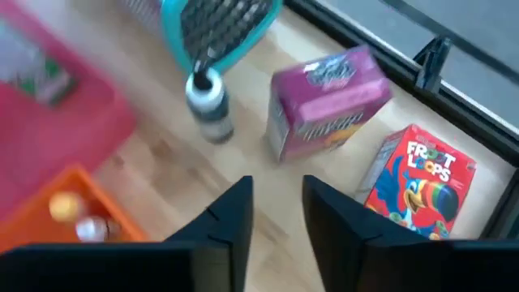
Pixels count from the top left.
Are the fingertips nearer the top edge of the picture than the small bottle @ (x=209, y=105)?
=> No
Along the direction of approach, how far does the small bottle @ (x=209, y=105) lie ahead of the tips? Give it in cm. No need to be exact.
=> 11 centimetres
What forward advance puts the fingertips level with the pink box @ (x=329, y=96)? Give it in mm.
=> 71 millimetres
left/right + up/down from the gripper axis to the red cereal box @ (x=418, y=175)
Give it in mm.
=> Right 135 millimetres, down 55 millimetres
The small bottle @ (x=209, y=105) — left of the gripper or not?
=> Yes
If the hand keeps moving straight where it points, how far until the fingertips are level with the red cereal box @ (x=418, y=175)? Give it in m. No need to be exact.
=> 0.12 metres
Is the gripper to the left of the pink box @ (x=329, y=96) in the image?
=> Yes
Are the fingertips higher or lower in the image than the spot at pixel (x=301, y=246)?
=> Higher
